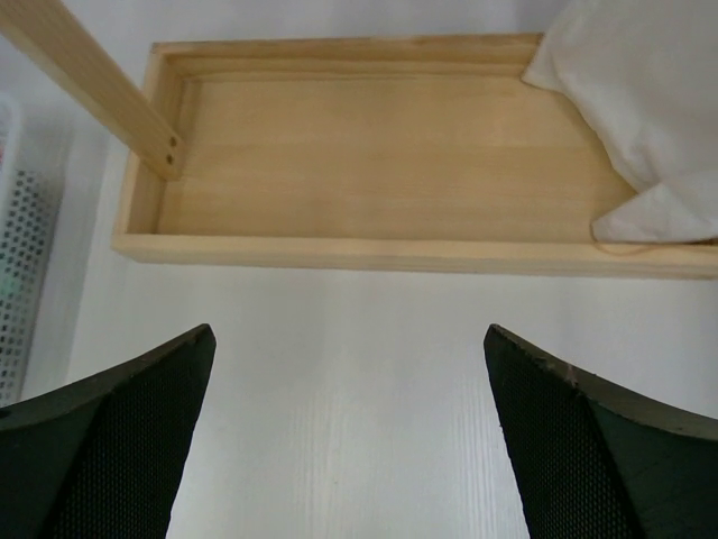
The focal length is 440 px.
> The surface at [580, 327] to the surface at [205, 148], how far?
0.430 metres
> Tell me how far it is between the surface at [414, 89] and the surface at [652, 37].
0.220 metres
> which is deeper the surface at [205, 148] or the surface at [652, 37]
the surface at [205, 148]
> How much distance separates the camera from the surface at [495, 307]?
0.418 metres
